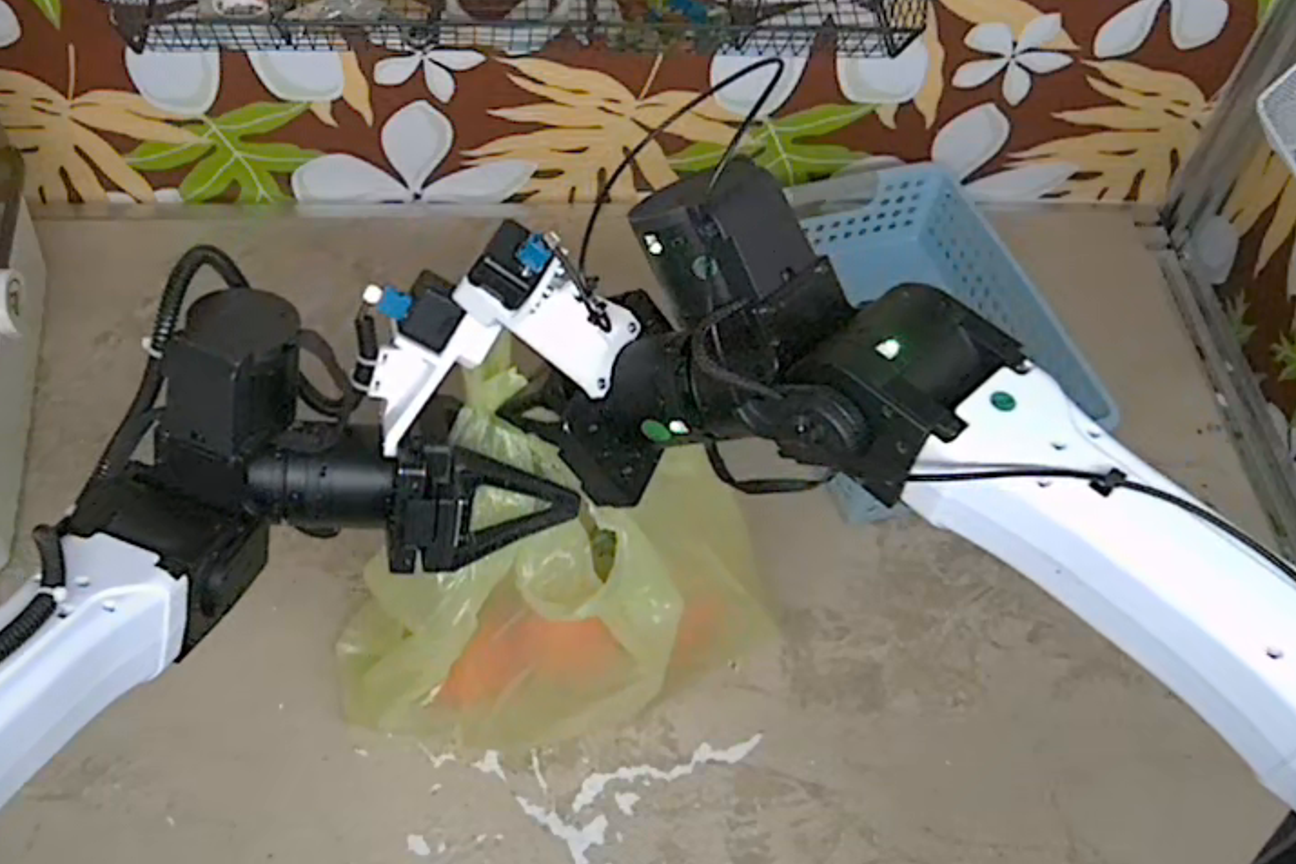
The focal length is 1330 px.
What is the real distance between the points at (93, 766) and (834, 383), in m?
0.613
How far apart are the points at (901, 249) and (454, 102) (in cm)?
41.9
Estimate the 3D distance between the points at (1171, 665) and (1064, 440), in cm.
8.9
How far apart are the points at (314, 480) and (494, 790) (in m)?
0.325
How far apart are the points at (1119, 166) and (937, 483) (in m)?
0.859
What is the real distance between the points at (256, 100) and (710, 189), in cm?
67.8
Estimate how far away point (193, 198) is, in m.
1.261
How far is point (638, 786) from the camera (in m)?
0.896
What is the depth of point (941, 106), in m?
1.183
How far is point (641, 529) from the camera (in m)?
0.756
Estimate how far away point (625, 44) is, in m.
0.957
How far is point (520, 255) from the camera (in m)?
0.642
